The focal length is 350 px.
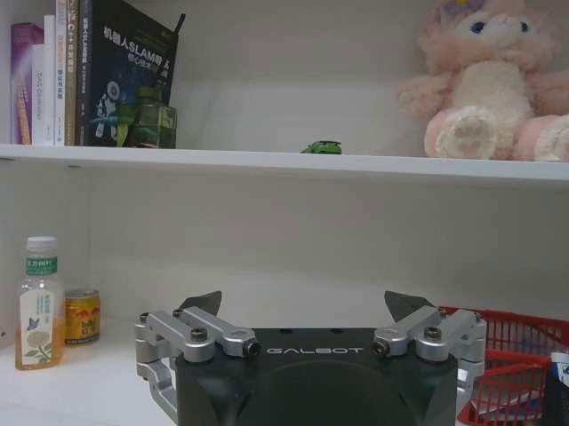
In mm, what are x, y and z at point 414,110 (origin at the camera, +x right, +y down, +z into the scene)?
(183, -151, 493)

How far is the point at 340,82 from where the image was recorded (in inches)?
24.91

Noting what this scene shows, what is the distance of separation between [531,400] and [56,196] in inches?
33.00

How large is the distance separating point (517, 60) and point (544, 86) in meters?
0.05

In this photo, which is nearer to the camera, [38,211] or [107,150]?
[107,150]

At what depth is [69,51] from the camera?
0.54 m

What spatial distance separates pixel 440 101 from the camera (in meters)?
0.48

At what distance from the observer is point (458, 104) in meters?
0.47

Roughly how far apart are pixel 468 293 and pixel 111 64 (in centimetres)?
71.7

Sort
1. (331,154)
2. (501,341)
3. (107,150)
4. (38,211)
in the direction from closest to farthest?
(331,154) < (107,150) < (501,341) < (38,211)

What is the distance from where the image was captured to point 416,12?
1.956 feet

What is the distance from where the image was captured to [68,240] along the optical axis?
713 millimetres

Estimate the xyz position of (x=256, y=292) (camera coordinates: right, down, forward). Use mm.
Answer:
(-57, 149, 689)

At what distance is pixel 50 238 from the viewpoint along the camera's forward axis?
0.55 meters

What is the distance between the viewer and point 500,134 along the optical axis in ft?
1.46

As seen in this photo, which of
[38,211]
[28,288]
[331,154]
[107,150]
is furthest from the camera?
[38,211]

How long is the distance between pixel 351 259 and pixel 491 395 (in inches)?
11.38

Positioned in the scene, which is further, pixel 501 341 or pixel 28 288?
pixel 501 341

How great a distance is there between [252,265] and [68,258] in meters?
0.38

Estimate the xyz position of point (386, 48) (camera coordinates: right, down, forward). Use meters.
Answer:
(0.177, -0.297, 0.611)

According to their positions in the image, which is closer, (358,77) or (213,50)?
(358,77)

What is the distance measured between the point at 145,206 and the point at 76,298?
8.58 inches

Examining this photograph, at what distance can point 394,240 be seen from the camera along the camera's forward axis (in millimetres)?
627
